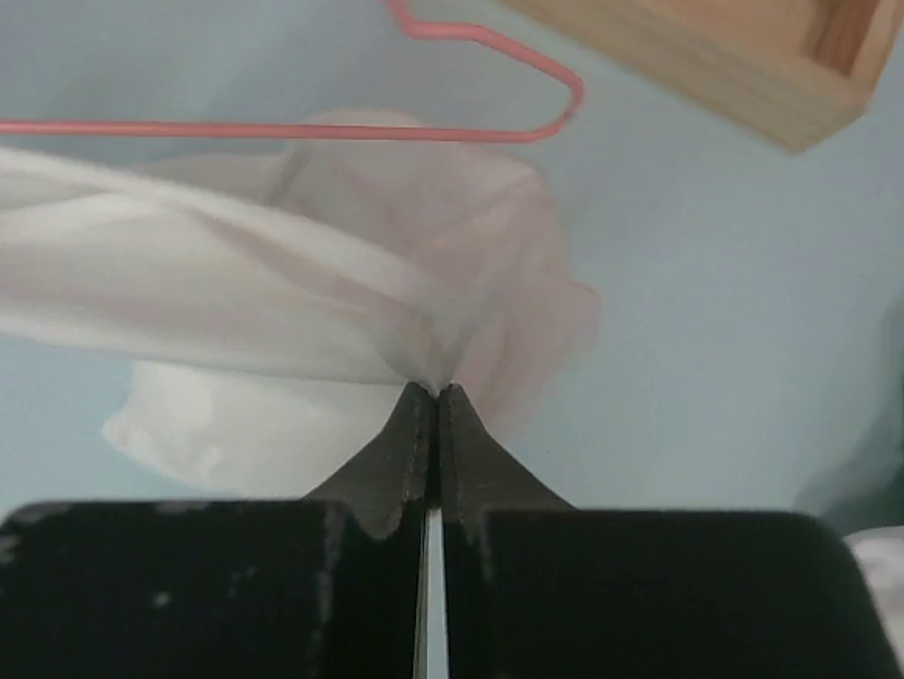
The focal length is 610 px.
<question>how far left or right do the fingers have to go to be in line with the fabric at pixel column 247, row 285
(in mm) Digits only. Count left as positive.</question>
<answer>52</answer>
